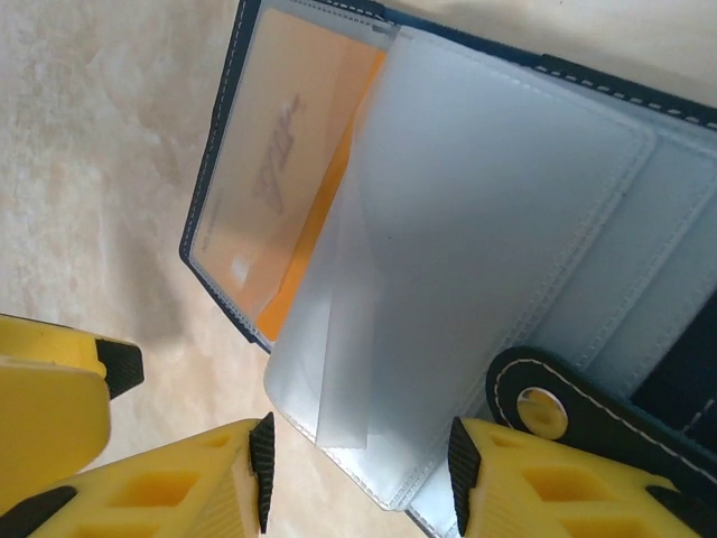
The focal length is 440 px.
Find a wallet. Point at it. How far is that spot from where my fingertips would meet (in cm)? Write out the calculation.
Where the fingertips would meet: pixel (361, 440), depth ≈ 9.3 cm
Wallet: pixel (427, 198), depth ≈ 9.2 cm
Forward = object depth - fingertip depth = 9.2 - 9.3 = -0.1 cm
Right of the fingertips ≈ 1.4 cm
Down from the fingertips ≈ -5.1 cm
Distance = √(forward² + right² + down²) = √((-0.1)² + 1.4² + (-5.1)²) = 5.3 cm
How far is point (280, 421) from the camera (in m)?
0.147
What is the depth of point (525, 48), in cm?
9.1
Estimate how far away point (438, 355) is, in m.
0.093
